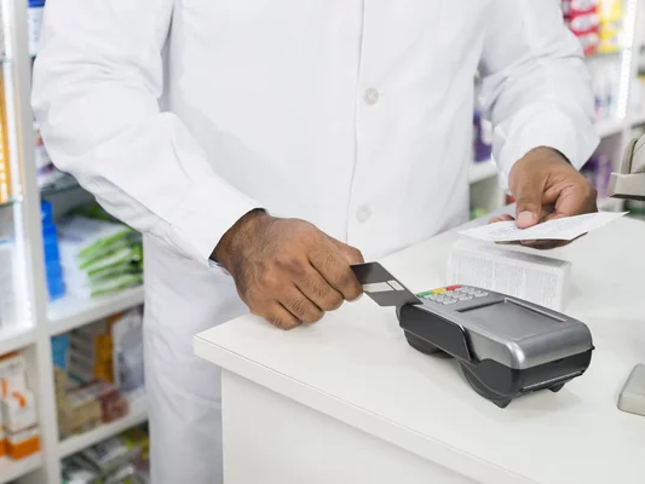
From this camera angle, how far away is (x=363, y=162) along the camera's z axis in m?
1.44

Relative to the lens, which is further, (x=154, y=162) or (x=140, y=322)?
(x=140, y=322)

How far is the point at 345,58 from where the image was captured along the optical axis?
1386 mm

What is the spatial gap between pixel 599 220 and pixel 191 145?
551 mm

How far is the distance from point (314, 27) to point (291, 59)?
0.06 m

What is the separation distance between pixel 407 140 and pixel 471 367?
0.62 m

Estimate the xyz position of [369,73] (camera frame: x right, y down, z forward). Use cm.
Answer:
(7, -26, 140)

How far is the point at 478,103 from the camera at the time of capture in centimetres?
186

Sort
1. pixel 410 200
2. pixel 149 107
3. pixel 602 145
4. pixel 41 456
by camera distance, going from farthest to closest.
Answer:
pixel 602 145, pixel 41 456, pixel 410 200, pixel 149 107

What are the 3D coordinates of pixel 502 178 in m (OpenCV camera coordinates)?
(0.32, -0.11, 1.59)

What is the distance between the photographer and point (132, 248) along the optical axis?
2172 millimetres

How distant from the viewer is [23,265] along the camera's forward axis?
76.6 inches

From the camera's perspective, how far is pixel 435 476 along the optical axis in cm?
90

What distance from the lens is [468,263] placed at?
1.23 metres

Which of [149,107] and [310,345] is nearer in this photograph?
[310,345]

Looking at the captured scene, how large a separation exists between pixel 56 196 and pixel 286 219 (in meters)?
1.21

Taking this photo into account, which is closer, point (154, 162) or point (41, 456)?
point (154, 162)

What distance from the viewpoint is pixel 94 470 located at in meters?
2.25

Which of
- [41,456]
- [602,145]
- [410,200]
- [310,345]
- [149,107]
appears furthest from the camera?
[602,145]

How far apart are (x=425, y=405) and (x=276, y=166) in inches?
23.9

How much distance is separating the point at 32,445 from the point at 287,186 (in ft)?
3.42

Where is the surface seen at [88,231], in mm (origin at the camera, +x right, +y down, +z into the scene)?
(-560, -25, 2138)

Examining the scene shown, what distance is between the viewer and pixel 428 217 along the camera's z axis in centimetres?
157
